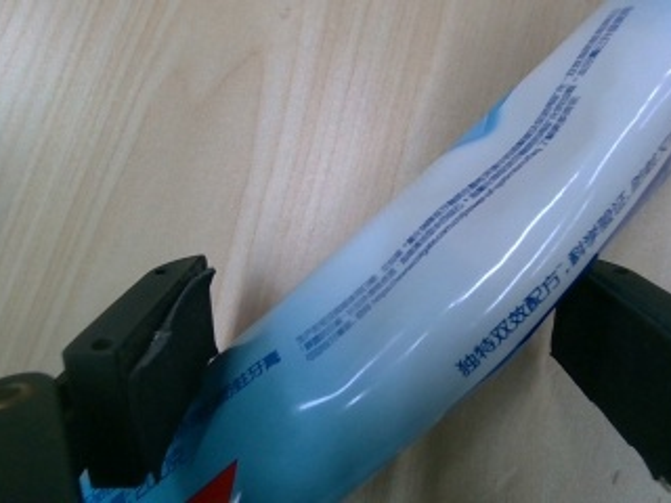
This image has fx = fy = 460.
What is the distance between the camera and point <420, 422>?
=> 0.068 m
Is the tube at <460, 273> or is point <208, 160> the farther one from the camera?
=> point <208, 160>
Would point <481, 42> be more than 0.3 m from the camera in this shot? Reply YES or NO.
=> NO
